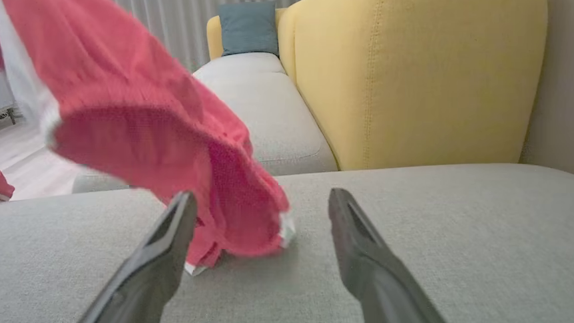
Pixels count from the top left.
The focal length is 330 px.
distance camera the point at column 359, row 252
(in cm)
About 8.2 centimeters.
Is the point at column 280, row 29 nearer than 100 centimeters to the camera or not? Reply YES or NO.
NO.
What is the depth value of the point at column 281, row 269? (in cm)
About 27.3 centimeters.
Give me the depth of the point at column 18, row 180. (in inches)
About 58.0 inches.
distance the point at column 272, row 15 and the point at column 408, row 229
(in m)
About 2.694 meters.
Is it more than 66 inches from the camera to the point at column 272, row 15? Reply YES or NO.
YES.
